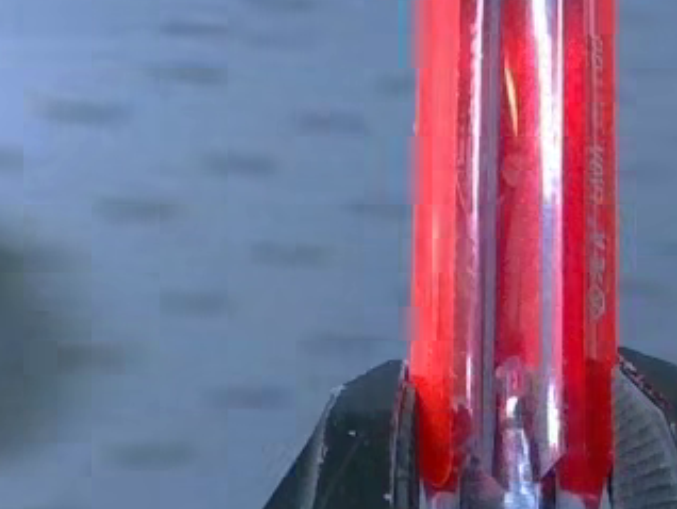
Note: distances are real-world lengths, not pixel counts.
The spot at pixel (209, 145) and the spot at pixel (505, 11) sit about 0.119 meters from each other.
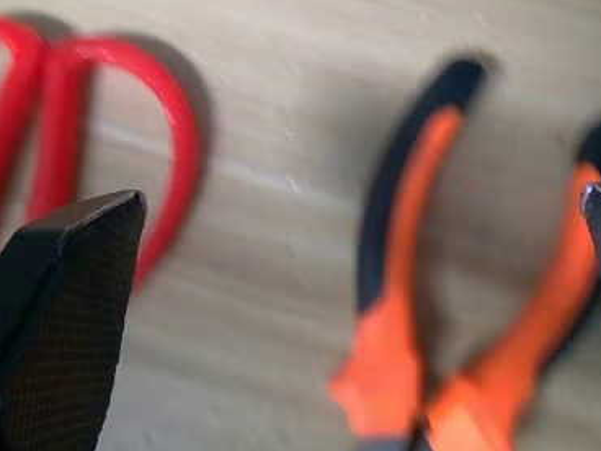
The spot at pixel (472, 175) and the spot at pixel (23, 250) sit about 0.110 meters from each other.
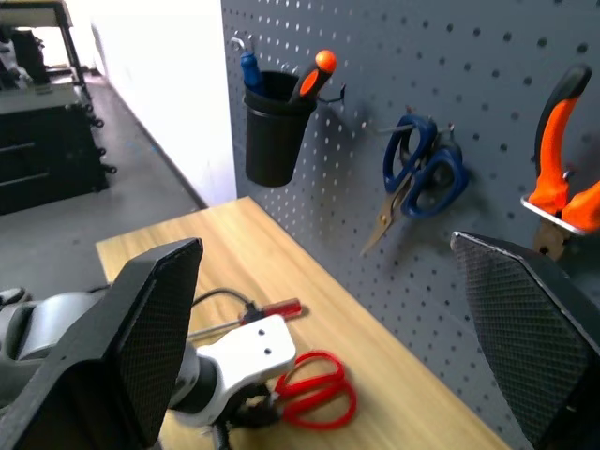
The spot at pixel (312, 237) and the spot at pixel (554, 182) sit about 0.396 meters from each other.
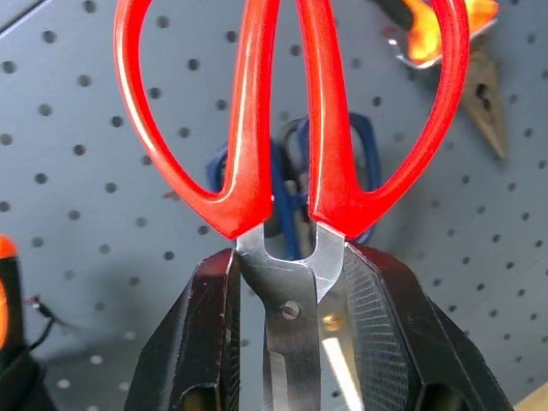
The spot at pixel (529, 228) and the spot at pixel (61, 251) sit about 0.299 meters from each other.
